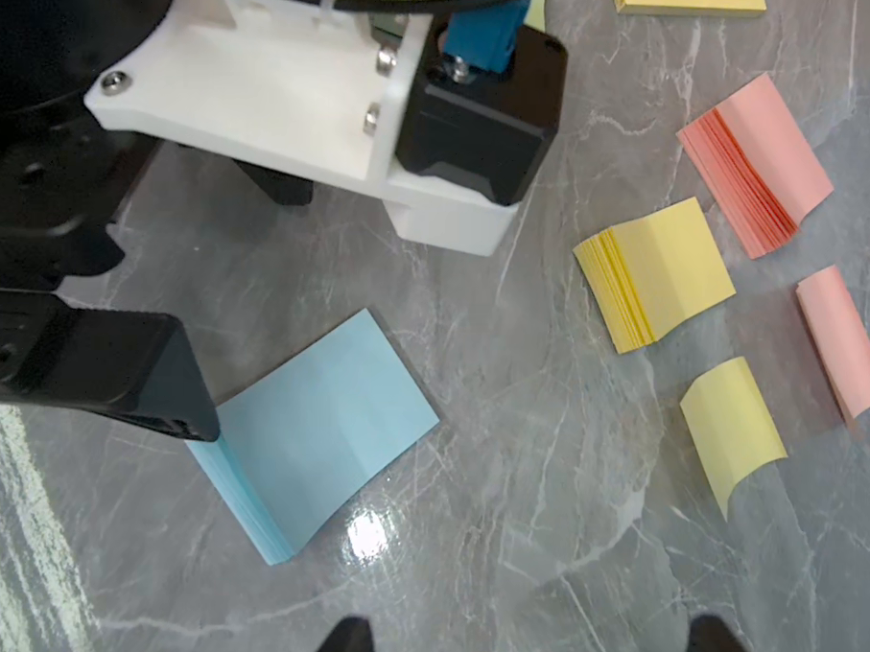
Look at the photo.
Question: If a robot used the thin pink paper page at (823, 293)'s position as its estimate of where the blue page at (331, 418) is, which way would that estimate be off in the image, right or left?
Answer: right

Question: Zoomed in at the bottom of this image and scrolling up, which of the thin pink paper page at (823, 293) or the blue page at (331, 418) comes into view first?
Answer: the blue page

Question: If the thin pink paper page at (823, 293) were put where the blue page at (331, 418) is and the blue page at (331, 418) where the thin pink paper page at (823, 293) is, would the blue page at (331, 418) be moving away from the camera?
Answer: yes

Question: Reading this photo left to right like a line of text, which comes first, the blue page at (331, 418) or the thin pink paper page at (823, 293)?
Answer: the blue page

